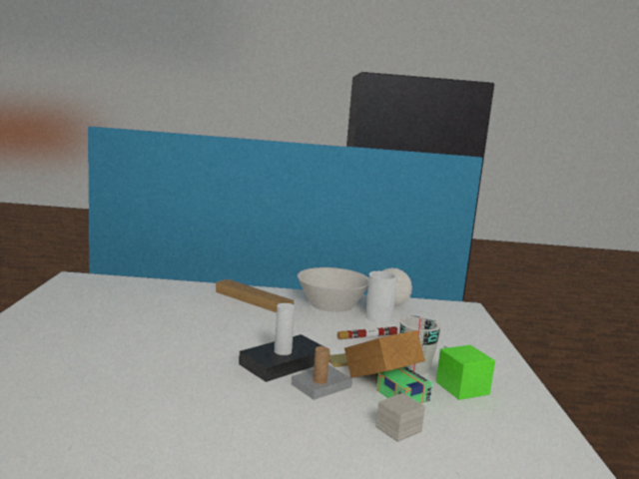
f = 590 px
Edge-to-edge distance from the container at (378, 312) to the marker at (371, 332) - 4 cm
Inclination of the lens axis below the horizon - 14°
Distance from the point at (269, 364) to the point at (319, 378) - 7 cm
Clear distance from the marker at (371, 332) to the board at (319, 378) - 11 cm
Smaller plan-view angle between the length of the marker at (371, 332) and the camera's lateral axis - 23°
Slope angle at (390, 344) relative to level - 59°
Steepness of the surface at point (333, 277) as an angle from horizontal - 62°
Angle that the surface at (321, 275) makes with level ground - 63°
